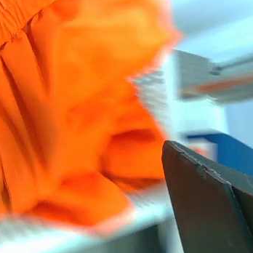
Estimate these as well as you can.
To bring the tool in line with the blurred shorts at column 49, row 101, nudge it left.
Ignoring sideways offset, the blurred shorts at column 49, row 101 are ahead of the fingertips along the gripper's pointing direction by 1.3 in.
